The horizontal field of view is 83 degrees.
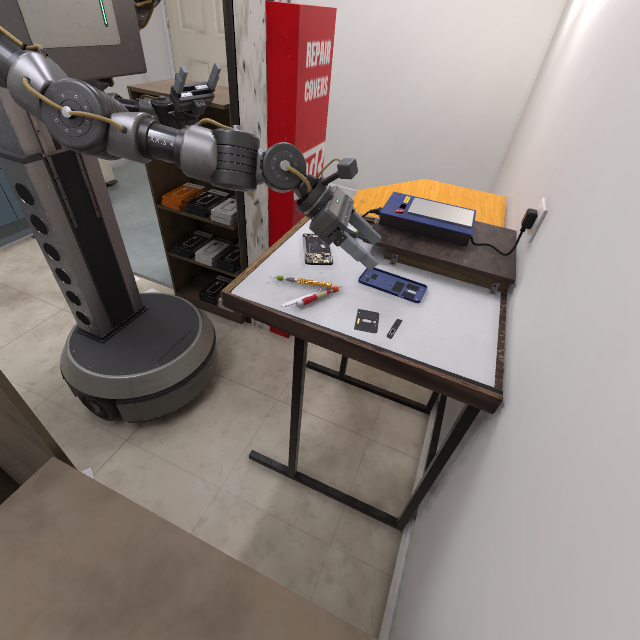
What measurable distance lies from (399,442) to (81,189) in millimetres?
1381

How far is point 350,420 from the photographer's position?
1460 mm

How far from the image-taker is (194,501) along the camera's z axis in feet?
3.873

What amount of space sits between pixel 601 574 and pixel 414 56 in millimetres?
2875

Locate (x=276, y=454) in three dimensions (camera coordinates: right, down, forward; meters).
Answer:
(-0.160, 0.496, 1.325)

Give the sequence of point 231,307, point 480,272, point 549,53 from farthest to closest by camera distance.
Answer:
point 549,53, point 480,272, point 231,307

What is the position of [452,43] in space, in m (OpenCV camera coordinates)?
(0.830, -1.733, 2.253)

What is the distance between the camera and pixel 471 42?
2.215 meters

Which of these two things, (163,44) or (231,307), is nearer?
(231,307)

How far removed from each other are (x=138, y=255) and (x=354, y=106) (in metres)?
1.884

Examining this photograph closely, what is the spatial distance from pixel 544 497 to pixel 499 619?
0.147 m

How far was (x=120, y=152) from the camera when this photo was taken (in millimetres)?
564

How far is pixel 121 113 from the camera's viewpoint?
0.541 m

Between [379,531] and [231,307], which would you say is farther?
[379,531]

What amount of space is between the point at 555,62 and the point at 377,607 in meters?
2.165

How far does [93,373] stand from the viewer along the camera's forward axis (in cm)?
122.1

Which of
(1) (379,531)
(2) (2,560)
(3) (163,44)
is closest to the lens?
(2) (2,560)

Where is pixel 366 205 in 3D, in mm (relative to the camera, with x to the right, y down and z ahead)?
(176, -433, 1358)

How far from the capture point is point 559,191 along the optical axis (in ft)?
2.527

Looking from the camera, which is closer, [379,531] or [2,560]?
[2,560]

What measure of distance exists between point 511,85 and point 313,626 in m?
2.863

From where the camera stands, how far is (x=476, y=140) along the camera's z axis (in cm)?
250.4

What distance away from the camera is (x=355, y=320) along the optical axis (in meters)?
0.779
